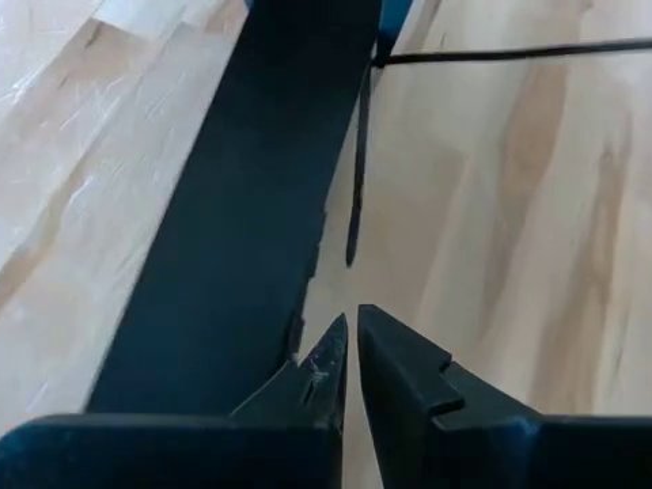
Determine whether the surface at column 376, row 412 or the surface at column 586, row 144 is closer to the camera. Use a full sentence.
Between the surface at column 376, row 412 and the surface at column 586, row 144, the one more in the foreground is the surface at column 376, row 412.
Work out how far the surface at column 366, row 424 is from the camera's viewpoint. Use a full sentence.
From the viewpoint of this photo, the surface at column 366, row 424 is 18.5 cm away.
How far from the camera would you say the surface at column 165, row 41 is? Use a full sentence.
The scene depth at the surface at column 165, row 41 is 23.6 cm.
